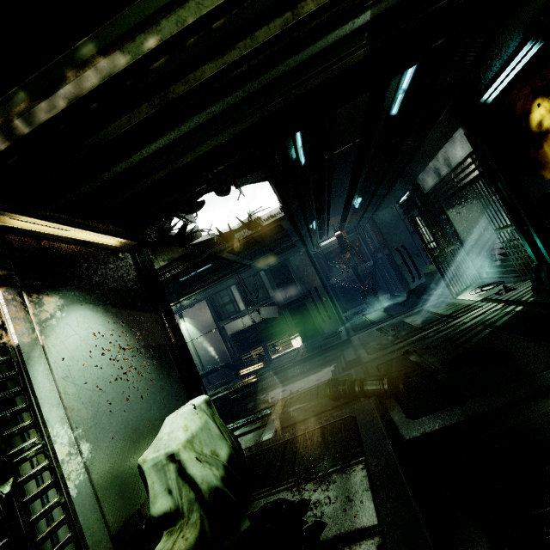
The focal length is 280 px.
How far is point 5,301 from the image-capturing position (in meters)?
2.14

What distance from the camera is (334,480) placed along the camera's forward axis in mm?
2291

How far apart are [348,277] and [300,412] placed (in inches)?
496

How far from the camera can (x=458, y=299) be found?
28.3 ft

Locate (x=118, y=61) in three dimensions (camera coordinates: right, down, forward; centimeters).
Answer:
(-106, -144, 186)

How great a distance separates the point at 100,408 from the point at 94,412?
7 cm

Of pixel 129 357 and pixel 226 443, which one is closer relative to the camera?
pixel 226 443

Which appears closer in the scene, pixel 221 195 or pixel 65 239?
pixel 65 239

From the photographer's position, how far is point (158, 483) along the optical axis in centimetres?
222

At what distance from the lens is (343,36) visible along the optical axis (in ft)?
6.88

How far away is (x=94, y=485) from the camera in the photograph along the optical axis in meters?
2.16

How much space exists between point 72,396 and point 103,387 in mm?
314

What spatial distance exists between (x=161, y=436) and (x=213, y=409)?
1.80 ft

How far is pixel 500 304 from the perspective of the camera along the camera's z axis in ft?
21.3

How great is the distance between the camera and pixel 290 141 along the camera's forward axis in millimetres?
5090

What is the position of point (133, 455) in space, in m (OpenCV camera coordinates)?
(-1.33, 1.69, 2.58)

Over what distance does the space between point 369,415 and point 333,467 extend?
32.0 inches

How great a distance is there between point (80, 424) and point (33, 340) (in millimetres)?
783

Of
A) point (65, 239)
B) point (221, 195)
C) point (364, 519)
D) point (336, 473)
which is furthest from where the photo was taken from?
point (221, 195)

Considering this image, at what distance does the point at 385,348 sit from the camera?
7.25m

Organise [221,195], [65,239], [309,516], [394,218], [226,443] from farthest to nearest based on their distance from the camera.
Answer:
[394,218]
[221,195]
[65,239]
[226,443]
[309,516]

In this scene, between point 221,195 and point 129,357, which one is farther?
point 221,195

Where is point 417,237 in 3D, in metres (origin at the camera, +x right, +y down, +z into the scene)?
(6.60, -1.74, 12.77)
